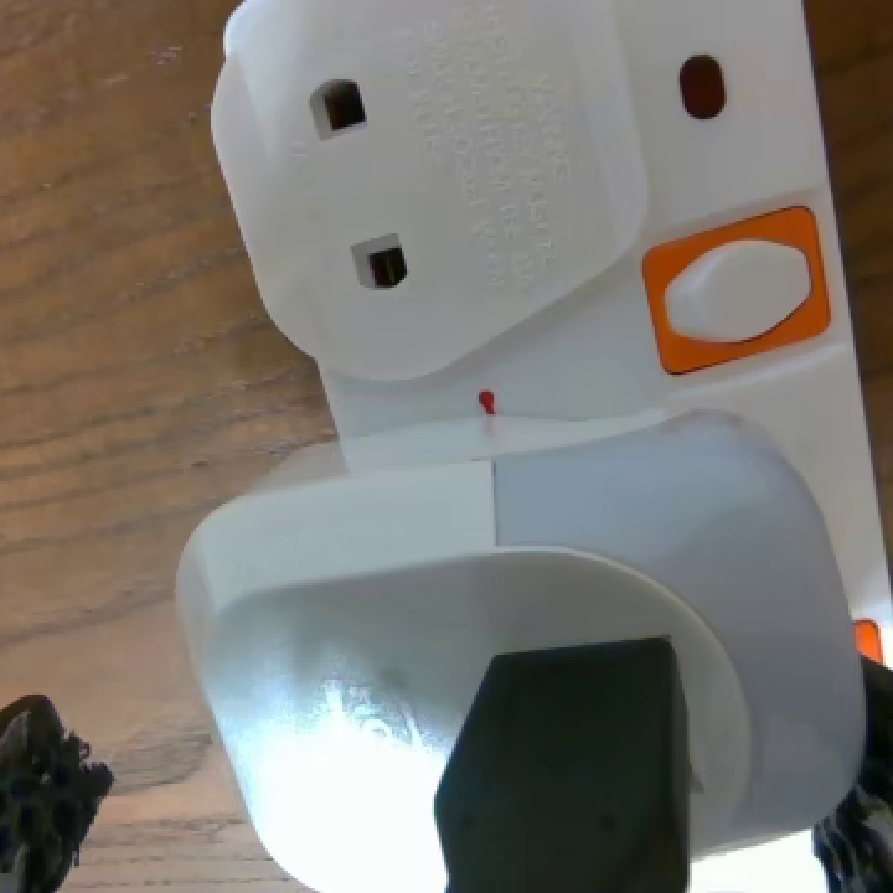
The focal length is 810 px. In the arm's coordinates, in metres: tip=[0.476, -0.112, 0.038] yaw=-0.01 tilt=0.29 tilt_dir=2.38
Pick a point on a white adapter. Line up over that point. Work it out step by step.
White adapter: pixel (527, 169)
Spot straight below the gripper: (400, 738)
Gap right in the image ≈ 0.012 m
Gap up in the image ≈ 0.064 m
Image right, in the arm's axes = (cos(yaw), sin(yaw)) = (cos(-0.01), sin(-0.01)) = (1.000, -0.010)
Image up, in the arm's axes = (-sin(yaw), cos(yaw)) = (0.010, 1.000)
Move = gap right × image right + gap up × image up = 0.012 × (1.000, -0.010) + 0.064 × (0.010, 1.000) = (0.013, 0.064) m
Goal = tip + move = (0.476, -0.112) + (0.013, 0.064) = (0.489, -0.048) m
Length of the move = √(0.013² + 0.064²) = 0.065 m
Lined up before moving (within 0.02 m)? 0.065 ≥ 0.02, so no
